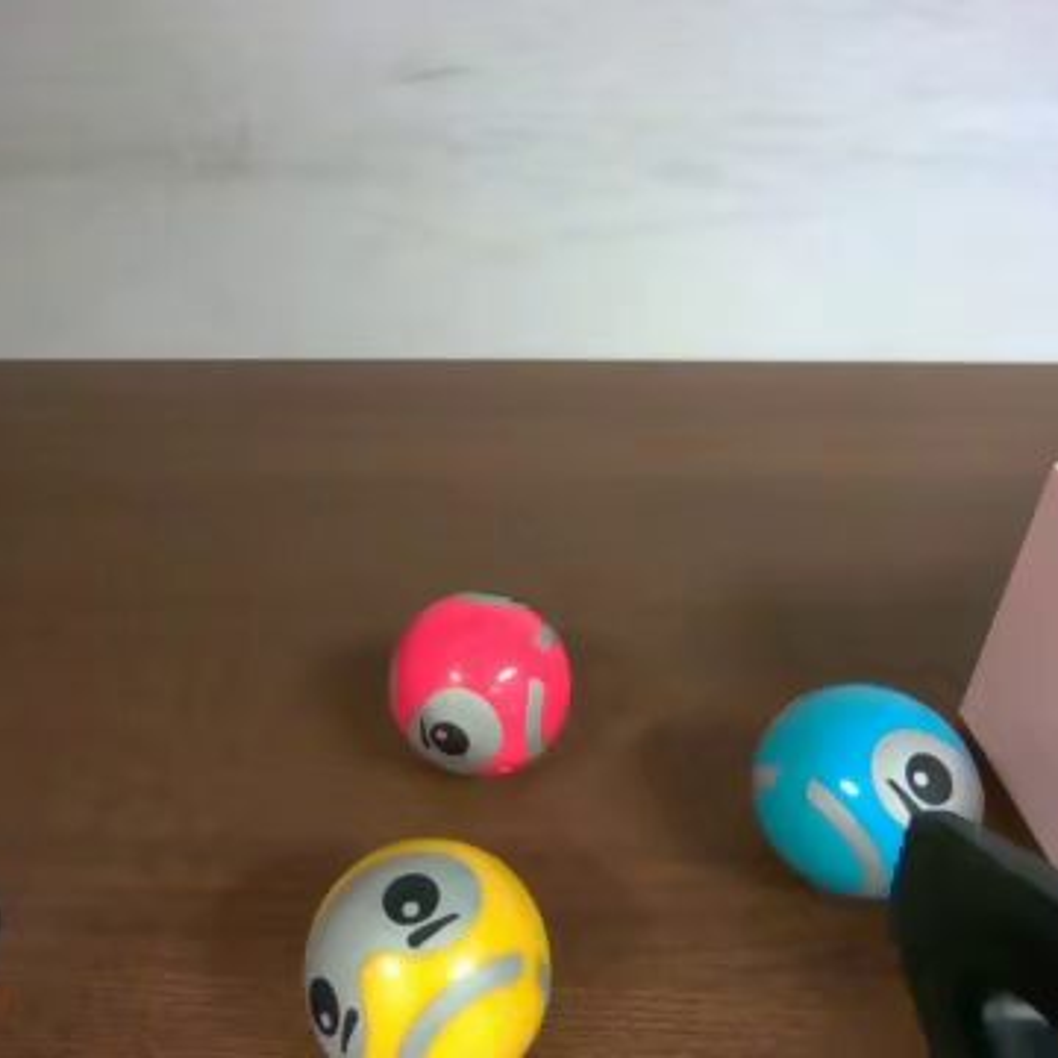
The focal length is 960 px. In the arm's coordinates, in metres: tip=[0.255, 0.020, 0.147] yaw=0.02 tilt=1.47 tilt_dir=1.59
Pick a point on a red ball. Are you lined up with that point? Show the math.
Red ball: at (483, 665)
Going straight down, the gripper lands: below the picture
Gap right in the picture ≈ 0.008 m
Gap up in the picture ≈ 0.161 m
Picture right, in the arm's axes = (cos(yaw), sin(yaw)) = (cos(0.02), sin(0.02)) = (1.000, 0.020)
Picture up, in the arm's axes = (-sin(yaw), cos(yaw)) = (-0.020, 1.000)
Move = gap right × picture right + gap up × picture up = 0.008 × (1.000, 0.020) + 0.161 × (-0.020, 1.000) = (0.005, 0.161) m
Goal = tip + move = (0.255, 0.020) + (0.005, 0.161) = (0.260, 0.181) m
Distance to move = √(0.005² + 0.161²) = 0.161 m
Lined up (within 0.02 m)? 0.161 ≥ 0.02, so no
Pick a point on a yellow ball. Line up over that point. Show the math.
Yellow ball: at (430, 944)
Going straight down, the gripper lands: below the picture
Gap right in the picture ≈ -0.005 m
Gap up in the picture ≈ 0.062 m
Picture right, in the arm's axes = (cos(yaw), sin(yaw)) = (cos(0.02), sin(0.02)) = (1.000, 0.020)
Picture up, in the arm's axes = (-sin(yaw), cos(yaw)) = (-0.020, 1.000)
Move = gap right × picture right + gap up × picture up = -0.005 × (1.000, 0.020) + 0.062 × (-0.020, 1.000) = (-0.006, 0.062) m
Goal = tip + move = (0.255, 0.020) + (-0.006, 0.062) = (0.249, 0.082) m
Distance to move = √((-0.006)² + 0.062²) = 0.062 m
Lined up before moving (within 0.02 m)? 0.062 ≥ 0.02, so no
